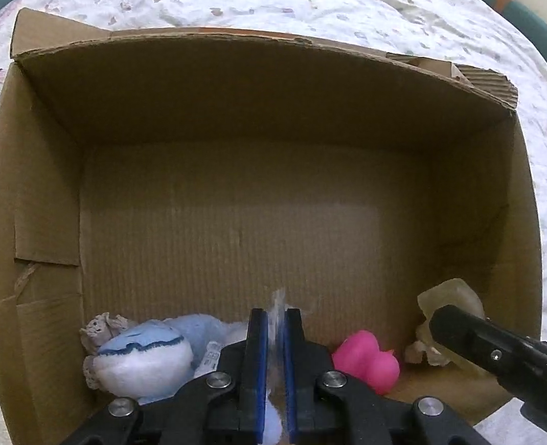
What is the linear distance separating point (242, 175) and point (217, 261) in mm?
58

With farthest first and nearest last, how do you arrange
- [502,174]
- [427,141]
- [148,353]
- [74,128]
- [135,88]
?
[427,141]
[502,174]
[74,128]
[135,88]
[148,353]

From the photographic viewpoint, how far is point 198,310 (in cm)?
18.5

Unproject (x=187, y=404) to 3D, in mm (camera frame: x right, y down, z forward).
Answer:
(-22, 45, 67)

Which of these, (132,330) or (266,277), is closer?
(132,330)

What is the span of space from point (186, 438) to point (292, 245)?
0.521 feet

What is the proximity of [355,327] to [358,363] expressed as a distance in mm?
41

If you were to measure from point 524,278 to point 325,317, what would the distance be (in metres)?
0.140

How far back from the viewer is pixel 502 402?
0.123 metres

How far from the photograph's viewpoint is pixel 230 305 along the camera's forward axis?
0.190m

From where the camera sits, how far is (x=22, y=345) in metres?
0.091

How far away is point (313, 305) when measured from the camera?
7.99 inches

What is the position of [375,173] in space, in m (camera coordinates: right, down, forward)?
(0.079, -0.039, 0.233)

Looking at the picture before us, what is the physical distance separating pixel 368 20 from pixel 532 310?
55.2cm

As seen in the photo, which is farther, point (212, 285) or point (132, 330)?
point (212, 285)

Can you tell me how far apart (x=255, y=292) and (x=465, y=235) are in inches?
6.42

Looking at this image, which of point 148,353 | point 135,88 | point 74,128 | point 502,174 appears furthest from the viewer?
point 502,174

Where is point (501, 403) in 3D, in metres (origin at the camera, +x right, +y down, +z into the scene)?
(0.131, 0.102, 0.123)

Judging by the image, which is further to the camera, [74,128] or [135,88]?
[74,128]

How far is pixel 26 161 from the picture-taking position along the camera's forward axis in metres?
0.106

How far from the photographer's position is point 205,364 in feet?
0.436

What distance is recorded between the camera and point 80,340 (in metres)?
0.156

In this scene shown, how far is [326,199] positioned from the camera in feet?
0.720
